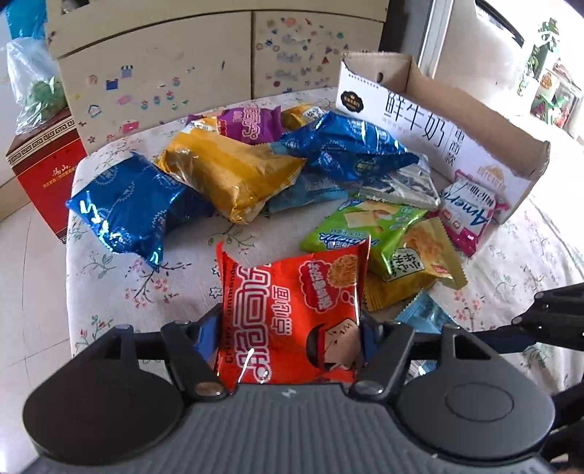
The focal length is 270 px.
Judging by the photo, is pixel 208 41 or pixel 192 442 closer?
pixel 192 442

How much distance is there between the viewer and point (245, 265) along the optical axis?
0.19m

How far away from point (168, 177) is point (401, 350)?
175 mm

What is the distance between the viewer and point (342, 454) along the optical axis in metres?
0.04

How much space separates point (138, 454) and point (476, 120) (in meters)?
0.52

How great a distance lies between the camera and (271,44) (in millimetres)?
323

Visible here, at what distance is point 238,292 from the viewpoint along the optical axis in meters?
0.12

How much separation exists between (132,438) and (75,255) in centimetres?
21.9

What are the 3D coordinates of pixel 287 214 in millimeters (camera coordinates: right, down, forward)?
(-1, -25, 223)

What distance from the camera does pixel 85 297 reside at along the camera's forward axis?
16.4 centimetres

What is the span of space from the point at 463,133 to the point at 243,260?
0.25m

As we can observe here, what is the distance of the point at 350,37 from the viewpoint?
36.8cm

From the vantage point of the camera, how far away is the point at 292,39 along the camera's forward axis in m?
0.33

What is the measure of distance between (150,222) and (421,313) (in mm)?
184

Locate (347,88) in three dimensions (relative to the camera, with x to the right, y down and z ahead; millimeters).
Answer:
(79, -213, 320)

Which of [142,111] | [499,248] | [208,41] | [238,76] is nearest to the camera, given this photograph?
[499,248]

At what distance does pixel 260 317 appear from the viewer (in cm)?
11.6

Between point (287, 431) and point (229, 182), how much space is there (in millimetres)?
169

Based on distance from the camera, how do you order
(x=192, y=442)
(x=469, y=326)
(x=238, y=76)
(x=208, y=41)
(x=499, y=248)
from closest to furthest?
(x=192, y=442), (x=469, y=326), (x=499, y=248), (x=208, y=41), (x=238, y=76)

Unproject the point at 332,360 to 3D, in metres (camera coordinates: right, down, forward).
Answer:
(0.019, 0.050, 0.109)

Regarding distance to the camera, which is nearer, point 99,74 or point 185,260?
point 185,260

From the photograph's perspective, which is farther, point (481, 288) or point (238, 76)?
point (238, 76)

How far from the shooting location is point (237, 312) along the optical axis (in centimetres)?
12.0
